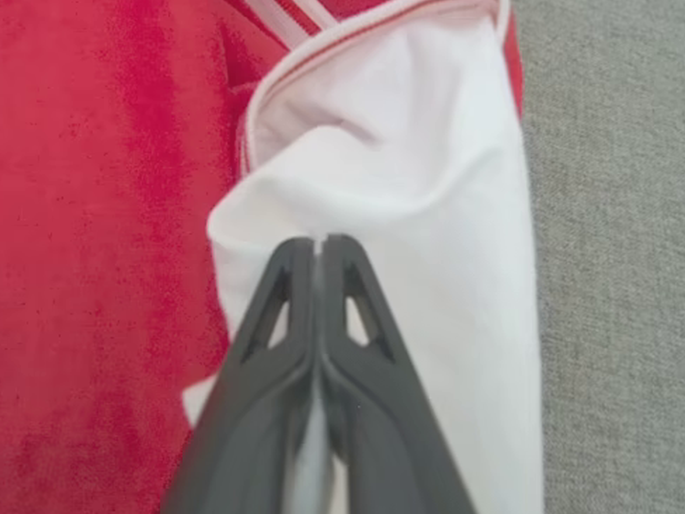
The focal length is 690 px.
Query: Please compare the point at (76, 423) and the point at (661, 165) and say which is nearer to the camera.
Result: the point at (76, 423)
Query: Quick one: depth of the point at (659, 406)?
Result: approx. 18.7cm
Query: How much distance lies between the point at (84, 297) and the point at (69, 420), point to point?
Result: approx. 2.5cm
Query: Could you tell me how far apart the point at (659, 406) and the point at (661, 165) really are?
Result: approx. 8.1cm
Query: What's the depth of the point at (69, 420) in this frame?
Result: approx. 13.5cm
